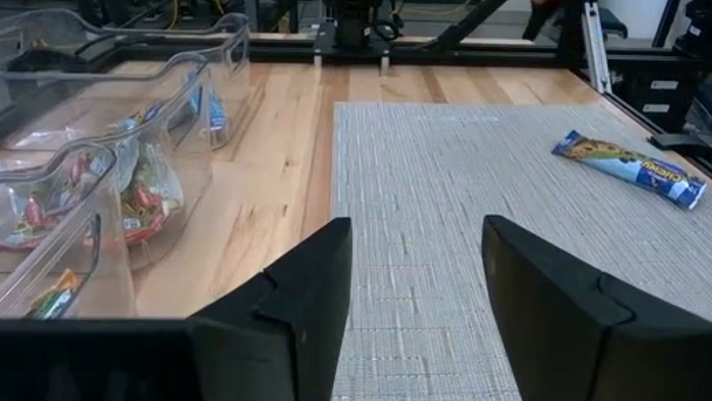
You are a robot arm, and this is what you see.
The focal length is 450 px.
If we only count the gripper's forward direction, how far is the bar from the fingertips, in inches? 11.8 in
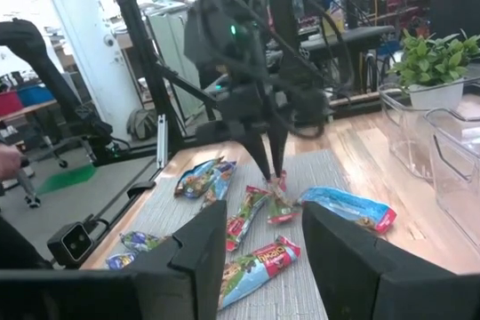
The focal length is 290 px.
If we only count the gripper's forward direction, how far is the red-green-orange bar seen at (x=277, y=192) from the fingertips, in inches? 11.1 in
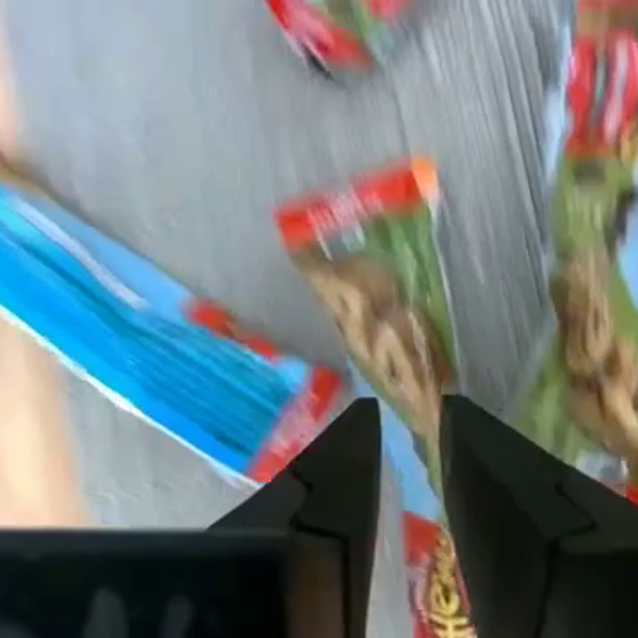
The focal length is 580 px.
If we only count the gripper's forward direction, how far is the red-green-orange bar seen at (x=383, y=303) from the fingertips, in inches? 1.6 in
